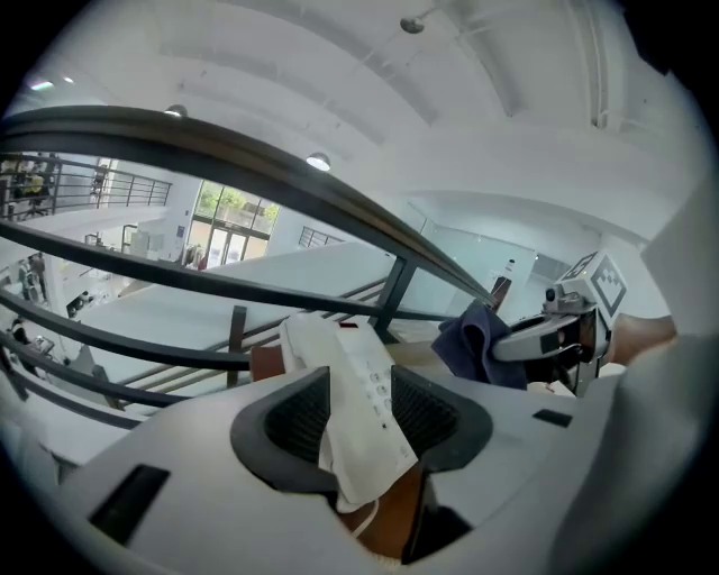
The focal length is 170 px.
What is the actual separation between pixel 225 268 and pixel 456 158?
4.04 metres

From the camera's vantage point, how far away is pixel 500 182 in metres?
1.89

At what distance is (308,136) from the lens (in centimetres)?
457.7

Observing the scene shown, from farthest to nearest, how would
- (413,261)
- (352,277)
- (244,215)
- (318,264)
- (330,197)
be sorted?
(244,215)
(352,277)
(318,264)
(413,261)
(330,197)

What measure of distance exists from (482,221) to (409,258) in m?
5.04

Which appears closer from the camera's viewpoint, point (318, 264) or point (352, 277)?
point (318, 264)

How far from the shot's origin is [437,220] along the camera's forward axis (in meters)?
5.03

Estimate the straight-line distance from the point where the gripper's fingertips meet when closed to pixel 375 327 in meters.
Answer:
0.42

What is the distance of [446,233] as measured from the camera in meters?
4.98

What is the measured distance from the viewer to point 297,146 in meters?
5.27

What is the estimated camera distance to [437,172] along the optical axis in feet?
9.20

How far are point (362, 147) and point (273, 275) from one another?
5.40m

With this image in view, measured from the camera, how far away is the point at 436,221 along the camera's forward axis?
16.757 feet

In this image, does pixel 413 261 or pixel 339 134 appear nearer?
pixel 413 261

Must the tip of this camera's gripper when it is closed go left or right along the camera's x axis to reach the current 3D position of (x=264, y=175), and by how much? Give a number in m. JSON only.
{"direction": "left", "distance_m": 0.144}

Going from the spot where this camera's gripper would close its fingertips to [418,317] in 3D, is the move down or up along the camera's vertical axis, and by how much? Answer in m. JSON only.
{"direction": "down", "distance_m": 0.060}

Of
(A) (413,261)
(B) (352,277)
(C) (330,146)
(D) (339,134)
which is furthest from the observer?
(C) (330,146)

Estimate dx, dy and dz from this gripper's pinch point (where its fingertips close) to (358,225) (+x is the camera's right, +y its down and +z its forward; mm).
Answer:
(-14, -175, 206)

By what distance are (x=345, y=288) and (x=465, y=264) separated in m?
3.84

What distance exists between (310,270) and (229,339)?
4.517 ft

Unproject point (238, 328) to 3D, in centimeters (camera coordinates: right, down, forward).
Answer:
(-150.9, 49.6, 179.2)

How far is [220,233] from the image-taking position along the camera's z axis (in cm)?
752.7

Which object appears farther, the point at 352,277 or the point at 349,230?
the point at 352,277

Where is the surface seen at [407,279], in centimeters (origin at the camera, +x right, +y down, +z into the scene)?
(13.9, -2.8, 50.8)

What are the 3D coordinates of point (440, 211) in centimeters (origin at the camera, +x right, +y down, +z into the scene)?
(237.3, -230.2, 458.2)

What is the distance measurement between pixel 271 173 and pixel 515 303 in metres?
5.05

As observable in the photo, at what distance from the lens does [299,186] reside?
0.23 m
